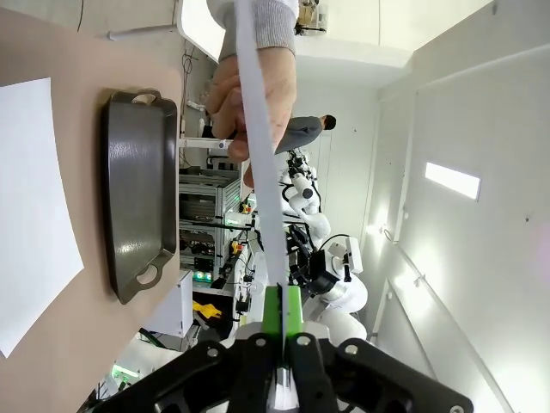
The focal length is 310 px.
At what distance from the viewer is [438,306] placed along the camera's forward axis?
8.586ft

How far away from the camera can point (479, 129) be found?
2.17m

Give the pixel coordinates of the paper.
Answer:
[259, 164]

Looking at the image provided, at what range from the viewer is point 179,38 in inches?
104.83

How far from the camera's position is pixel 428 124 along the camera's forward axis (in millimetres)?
3196

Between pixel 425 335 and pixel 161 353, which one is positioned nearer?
pixel 161 353

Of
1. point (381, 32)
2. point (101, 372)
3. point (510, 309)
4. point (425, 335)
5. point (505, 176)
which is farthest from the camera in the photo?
point (381, 32)

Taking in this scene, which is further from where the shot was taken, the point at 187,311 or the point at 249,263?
the point at 249,263

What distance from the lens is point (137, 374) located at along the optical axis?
2.410 feet

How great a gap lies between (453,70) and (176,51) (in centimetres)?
281.7

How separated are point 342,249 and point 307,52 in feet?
14.80

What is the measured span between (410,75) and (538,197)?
9.547 feet

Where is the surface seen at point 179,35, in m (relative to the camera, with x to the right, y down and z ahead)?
(-1.024, -1.858, 2.657)

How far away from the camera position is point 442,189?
283.8 centimetres

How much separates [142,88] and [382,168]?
15.444ft

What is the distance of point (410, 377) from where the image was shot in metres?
0.08

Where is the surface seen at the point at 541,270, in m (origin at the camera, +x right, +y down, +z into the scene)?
(1.592, 0.315, 1.381)

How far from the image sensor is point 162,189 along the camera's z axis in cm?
72.9
